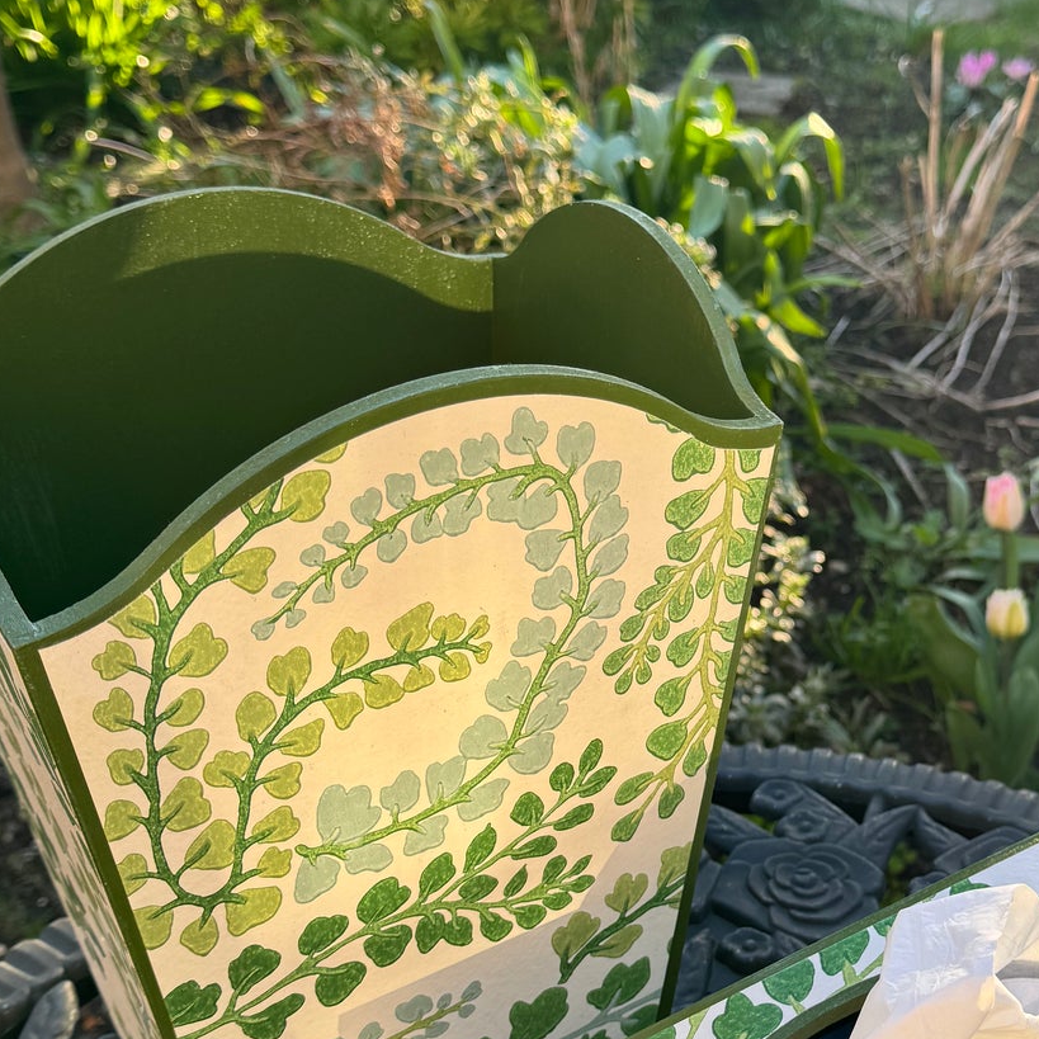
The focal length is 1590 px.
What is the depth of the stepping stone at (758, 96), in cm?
372.1
